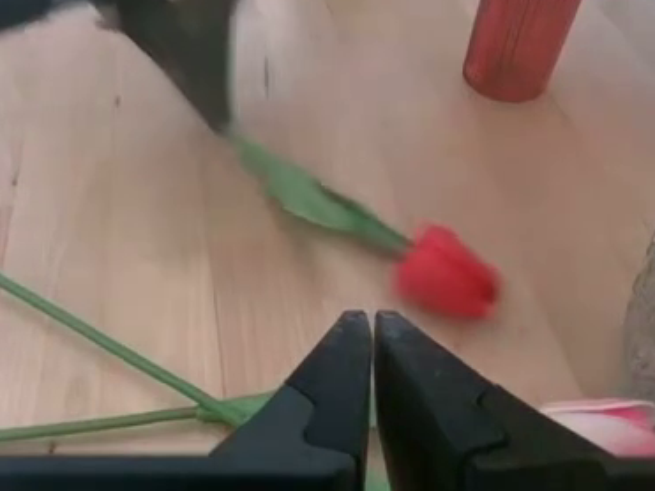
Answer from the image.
Depth estimate for pixel [590, 329], please. 24.7 centimetres
Compare the depth of pixel [518, 389] and pixel [272, 124]; which is closer to the camera? pixel [518, 389]
Hey, which is nearer the camera, pixel [504, 50] or pixel [175, 380]? pixel [175, 380]
At what distance from the camera does pixel [353, 46] appear? 36.6 centimetres
How far would I have to move to get from pixel [175, 380] to pixel [608, 103] in a straight line? 28.7 centimetres
What's the depth to pixel [608, 103]? 34.0 centimetres
